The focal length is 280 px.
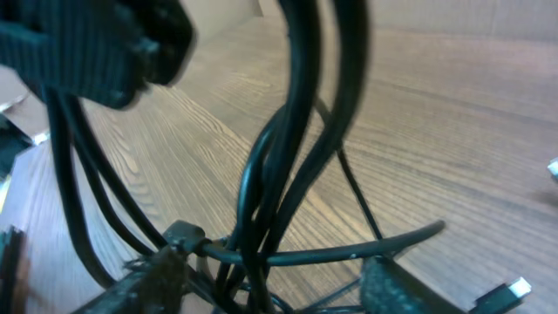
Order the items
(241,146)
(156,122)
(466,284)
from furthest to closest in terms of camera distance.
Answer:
(156,122), (241,146), (466,284)

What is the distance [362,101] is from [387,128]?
7.4 centimetres

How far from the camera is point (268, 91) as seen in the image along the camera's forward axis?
0.529 metres

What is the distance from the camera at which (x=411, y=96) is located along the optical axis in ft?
1.249

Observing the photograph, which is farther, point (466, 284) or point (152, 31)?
point (466, 284)

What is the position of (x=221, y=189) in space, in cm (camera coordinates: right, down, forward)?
(-7.2, 4.5, 37.5)

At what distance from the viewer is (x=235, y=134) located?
45.9 cm

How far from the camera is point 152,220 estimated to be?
0.378 metres

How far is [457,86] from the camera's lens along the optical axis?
1.196 feet

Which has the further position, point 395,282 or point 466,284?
point 466,284

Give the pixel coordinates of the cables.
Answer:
(278, 166)

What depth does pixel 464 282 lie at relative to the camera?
0.687 feet

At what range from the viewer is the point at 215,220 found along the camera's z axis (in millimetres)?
340

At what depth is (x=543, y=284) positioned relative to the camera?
19.3cm

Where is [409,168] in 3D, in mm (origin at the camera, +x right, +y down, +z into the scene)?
(141, 14, 299)

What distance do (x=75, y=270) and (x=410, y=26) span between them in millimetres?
656

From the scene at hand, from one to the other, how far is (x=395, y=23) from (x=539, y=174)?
40.0cm

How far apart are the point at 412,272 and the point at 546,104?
243 millimetres
